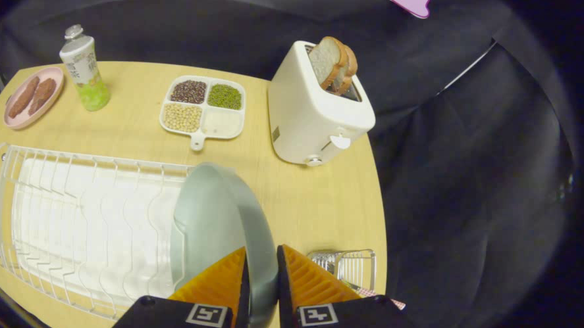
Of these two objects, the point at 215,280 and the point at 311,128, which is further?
the point at 311,128

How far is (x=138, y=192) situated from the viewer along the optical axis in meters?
0.282

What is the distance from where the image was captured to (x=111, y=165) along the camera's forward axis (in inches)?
10.61

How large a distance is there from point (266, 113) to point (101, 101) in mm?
388

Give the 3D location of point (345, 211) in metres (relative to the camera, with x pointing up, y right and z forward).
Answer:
(-0.119, 0.120, 0.443)

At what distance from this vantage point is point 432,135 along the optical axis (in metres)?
0.708

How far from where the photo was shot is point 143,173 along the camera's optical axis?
11.80 inches

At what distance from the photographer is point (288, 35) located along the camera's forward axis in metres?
0.458

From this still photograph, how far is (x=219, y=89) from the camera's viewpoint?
0.444m

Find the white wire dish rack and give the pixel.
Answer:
(81, 221)

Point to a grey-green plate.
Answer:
(218, 215)

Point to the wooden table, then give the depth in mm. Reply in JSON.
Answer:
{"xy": [300, 194], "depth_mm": 414}

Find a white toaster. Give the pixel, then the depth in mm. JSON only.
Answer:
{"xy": [315, 108], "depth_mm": 304}

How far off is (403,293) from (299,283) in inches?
33.25

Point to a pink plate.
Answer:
(32,97)

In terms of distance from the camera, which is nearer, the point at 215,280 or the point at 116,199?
the point at 215,280

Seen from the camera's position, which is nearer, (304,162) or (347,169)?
(304,162)

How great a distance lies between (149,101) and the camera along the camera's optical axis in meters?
0.363

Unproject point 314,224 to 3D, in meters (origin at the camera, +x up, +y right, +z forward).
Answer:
(-0.133, 0.045, 0.395)

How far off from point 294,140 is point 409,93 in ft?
2.033

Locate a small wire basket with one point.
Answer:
(349,267)

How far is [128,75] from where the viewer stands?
14.34 inches

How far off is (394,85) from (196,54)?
25.94 inches
